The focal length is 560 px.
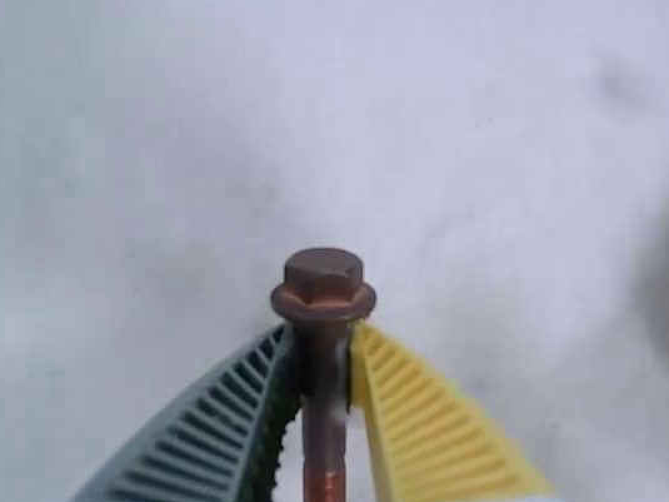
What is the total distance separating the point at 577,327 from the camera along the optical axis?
0.16 metres

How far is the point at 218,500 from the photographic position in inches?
3.13

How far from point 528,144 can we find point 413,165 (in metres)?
0.04

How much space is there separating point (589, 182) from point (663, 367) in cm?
6.0

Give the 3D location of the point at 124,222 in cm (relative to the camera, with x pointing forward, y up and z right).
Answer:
(14.5, 0.7, -5.4)

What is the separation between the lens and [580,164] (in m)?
0.16

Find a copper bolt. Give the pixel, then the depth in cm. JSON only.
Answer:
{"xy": [323, 289], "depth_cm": 10.9}

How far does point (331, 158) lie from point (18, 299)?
0.09 meters

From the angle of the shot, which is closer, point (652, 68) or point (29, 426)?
point (29, 426)

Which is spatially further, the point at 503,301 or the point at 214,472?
the point at 503,301

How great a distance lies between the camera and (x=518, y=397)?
0.531 ft

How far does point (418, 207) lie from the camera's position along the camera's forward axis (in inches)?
6.17

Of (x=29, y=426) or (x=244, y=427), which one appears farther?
(x=29, y=426)

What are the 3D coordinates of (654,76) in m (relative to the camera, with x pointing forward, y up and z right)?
(0.166, 0.052, 0.096)

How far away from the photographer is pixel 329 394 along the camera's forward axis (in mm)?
114

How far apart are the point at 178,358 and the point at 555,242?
110 millimetres

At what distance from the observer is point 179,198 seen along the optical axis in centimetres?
14.7

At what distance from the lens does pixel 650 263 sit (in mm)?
167
